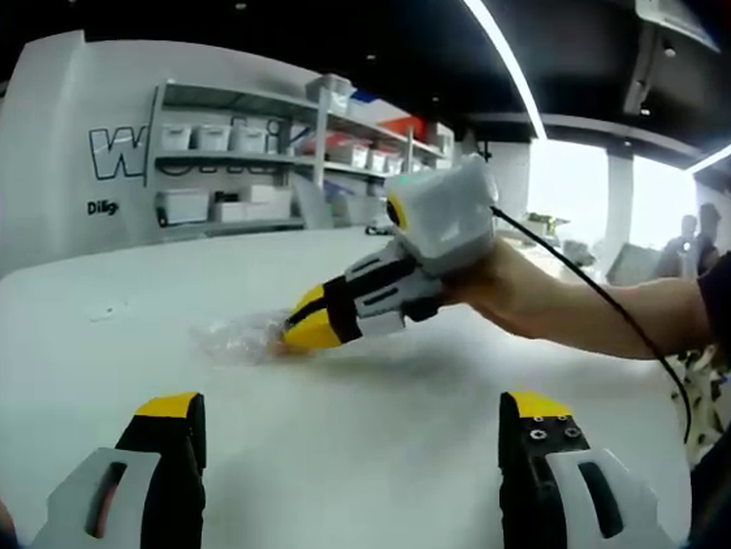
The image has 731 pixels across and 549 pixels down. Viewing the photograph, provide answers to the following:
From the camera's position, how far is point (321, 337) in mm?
226

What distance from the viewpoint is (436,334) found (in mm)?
308

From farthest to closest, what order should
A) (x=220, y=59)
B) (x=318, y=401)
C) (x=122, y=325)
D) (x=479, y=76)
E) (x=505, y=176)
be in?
(x=505, y=176) → (x=479, y=76) → (x=220, y=59) → (x=122, y=325) → (x=318, y=401)

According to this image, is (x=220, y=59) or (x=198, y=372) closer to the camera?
(x=198, y=372)

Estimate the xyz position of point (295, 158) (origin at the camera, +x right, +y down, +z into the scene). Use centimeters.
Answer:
(-62.9, -107.2, 232.0)

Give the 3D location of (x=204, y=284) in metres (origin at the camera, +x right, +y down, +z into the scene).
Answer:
(-0.276, 0.016, 0.418)

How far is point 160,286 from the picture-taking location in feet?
1.257

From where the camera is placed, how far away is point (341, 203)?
9.473ft

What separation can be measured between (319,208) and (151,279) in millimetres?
1579

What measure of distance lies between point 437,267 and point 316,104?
2713 mm

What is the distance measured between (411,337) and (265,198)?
92.40 inches

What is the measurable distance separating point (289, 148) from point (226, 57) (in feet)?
4.550

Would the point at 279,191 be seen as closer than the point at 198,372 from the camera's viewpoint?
No

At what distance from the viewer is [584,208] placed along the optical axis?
4281 millimetres

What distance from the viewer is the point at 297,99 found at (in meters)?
2.155

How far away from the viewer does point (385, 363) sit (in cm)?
24.7

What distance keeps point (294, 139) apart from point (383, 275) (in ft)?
10.308

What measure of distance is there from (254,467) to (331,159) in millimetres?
3283

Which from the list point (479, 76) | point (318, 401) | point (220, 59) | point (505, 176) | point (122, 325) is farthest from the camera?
point (505, 176)

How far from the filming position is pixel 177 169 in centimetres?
204.6

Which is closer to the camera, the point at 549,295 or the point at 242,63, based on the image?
the point at 549,295

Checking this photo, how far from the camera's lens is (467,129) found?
16.688 ft

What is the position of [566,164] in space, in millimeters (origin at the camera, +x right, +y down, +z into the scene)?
(4292, -2331, 4360)
